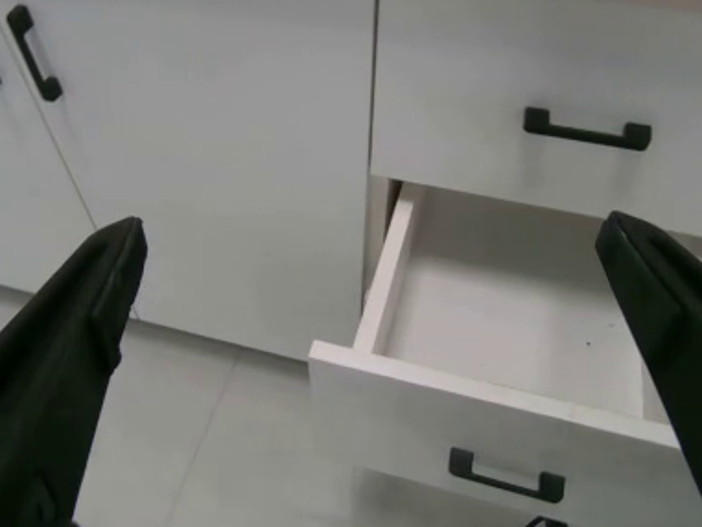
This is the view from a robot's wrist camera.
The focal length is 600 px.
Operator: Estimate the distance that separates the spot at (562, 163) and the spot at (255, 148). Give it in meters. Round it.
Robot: approx 0.31 m
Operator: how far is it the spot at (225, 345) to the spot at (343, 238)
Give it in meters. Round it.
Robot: Estimated: 0.46 m.
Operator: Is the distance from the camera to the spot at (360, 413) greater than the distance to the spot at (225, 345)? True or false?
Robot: False
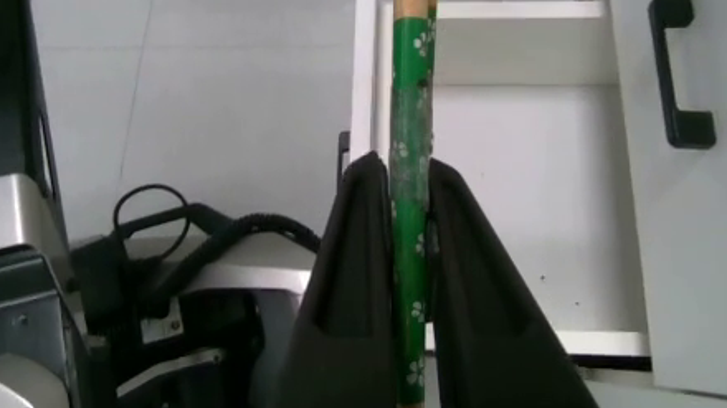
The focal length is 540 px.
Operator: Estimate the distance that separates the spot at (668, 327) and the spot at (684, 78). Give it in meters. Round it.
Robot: approx 0.18 m
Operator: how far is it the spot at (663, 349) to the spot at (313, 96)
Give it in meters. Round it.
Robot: Estimated: 0.80 m.
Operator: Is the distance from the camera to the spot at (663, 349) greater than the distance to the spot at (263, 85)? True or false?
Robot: False
